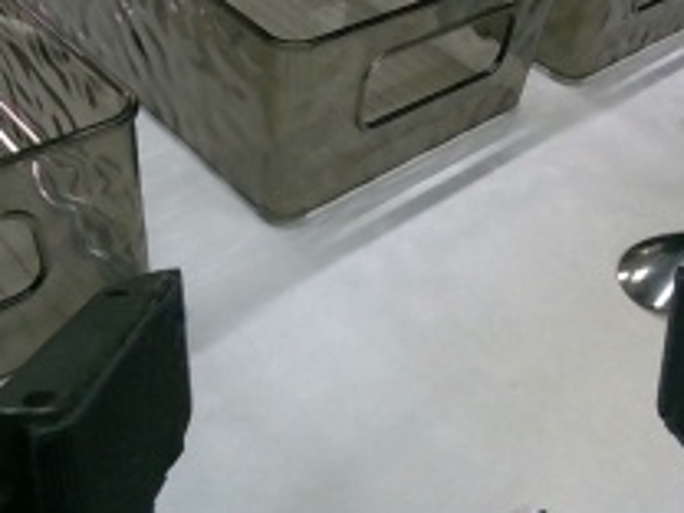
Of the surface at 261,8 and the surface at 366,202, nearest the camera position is the surface at 366,202.
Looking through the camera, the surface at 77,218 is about 7.6 inches away.
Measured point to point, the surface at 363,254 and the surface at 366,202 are 1.1 inches apart.
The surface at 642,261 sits 10.7 inches from the camera.
